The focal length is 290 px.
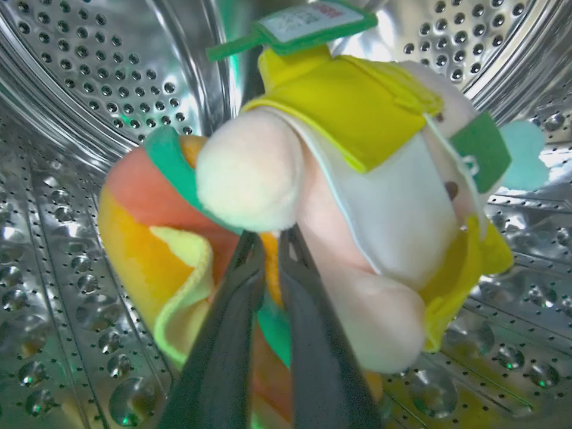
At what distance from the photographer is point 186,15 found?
0.816 ft

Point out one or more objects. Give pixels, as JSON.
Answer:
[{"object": "large white front-loading washing machine", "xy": [77, 89]}, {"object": "small soft burger-shaped plush toy", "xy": [376, 196]}]

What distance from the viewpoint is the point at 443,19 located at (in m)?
0.252

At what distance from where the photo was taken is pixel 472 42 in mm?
256

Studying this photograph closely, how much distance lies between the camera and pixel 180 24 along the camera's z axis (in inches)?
9.95
